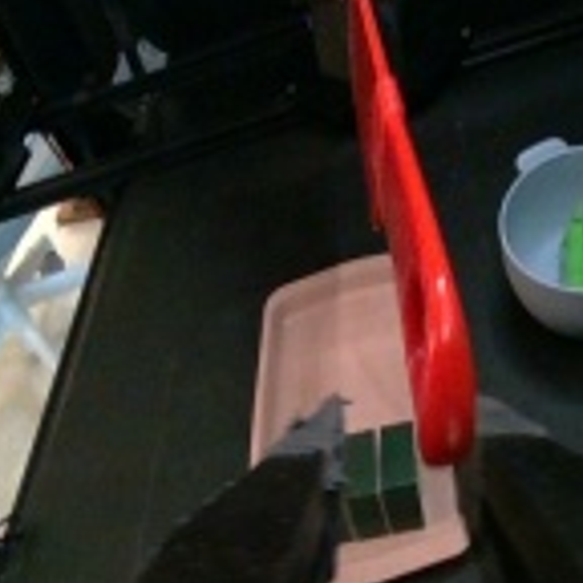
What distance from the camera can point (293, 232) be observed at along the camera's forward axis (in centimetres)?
65.2

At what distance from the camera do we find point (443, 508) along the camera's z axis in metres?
0.393

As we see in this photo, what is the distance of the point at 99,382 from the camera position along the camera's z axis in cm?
60.3

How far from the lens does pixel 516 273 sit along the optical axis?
43.6 centimetres

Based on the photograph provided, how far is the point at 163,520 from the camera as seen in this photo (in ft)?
1.561

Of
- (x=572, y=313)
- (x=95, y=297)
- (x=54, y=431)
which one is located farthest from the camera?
(x=95, y=297)

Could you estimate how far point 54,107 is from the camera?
0.894 meters

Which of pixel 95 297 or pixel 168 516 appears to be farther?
pixel 95 297

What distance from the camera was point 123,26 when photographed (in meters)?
0.884

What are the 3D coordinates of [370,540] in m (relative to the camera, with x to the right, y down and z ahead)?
(0.051, 0.120, 0.401)

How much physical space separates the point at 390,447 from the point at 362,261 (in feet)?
0.651

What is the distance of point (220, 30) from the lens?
922 millimetres

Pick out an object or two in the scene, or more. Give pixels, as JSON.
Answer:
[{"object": "knife", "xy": [406, 176]}]

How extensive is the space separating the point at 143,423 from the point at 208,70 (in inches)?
18.89

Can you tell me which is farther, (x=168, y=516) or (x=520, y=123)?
(x=520, y=123)

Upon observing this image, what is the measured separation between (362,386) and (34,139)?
2.100ft

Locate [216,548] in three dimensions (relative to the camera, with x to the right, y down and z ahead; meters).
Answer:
(-0.010, 0.026, 0.085)

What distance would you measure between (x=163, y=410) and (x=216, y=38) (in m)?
0.508
